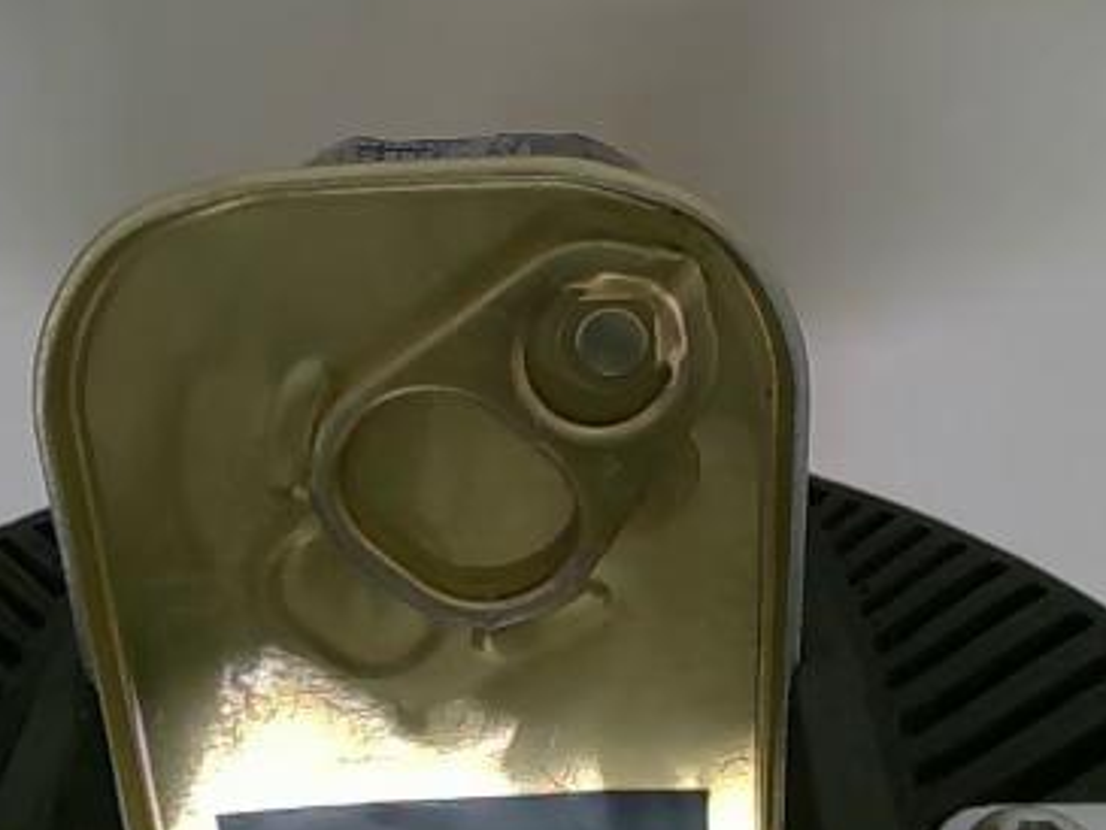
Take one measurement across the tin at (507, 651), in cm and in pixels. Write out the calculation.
Actual size ≈ 5.2 cm
Endpoints: (86, 651), (795, 651)
Size in pixels = 795 - 86 = 709 px
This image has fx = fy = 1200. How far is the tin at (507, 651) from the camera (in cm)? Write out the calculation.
Distance from the camera = focal length · actual size / size in pixels = 1200 · 5.2 / 709 = 8.8 cm
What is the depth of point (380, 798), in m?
0.091
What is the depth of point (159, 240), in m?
0.081
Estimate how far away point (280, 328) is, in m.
0.083
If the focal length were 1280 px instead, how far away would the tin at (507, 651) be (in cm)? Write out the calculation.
Distance from the camera = focal length · actual size / size in pixels = 1280 · 5.2 / 709 = 9.4 cm
